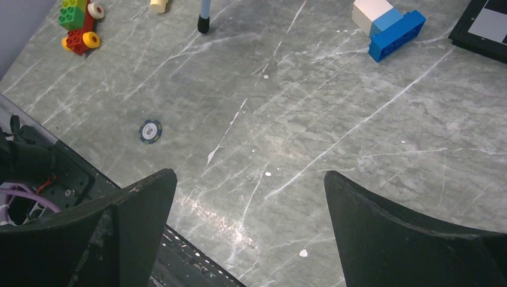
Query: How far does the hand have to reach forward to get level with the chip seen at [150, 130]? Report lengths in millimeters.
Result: 195 mm
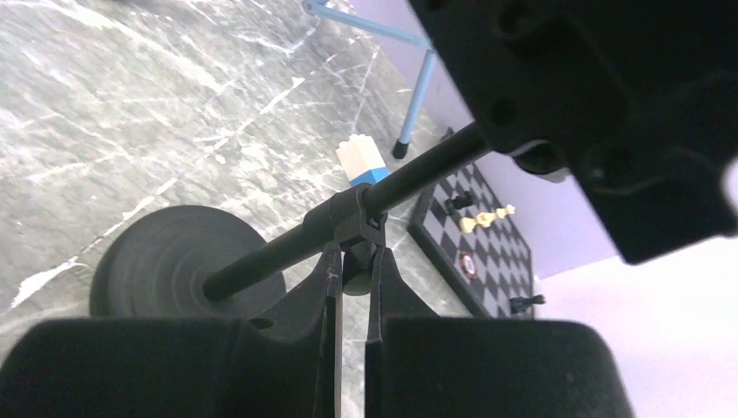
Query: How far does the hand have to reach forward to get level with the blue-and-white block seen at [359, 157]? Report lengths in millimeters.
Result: 216 mm
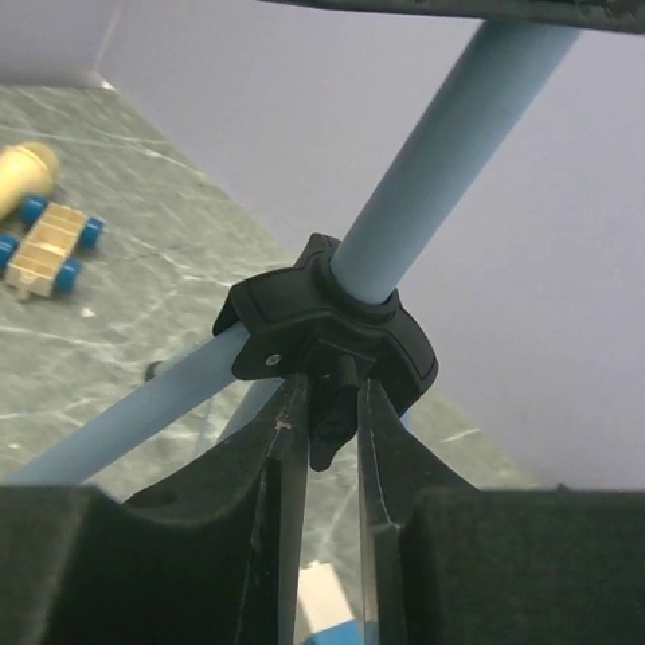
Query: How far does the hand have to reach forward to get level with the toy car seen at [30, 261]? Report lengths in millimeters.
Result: 241 mm
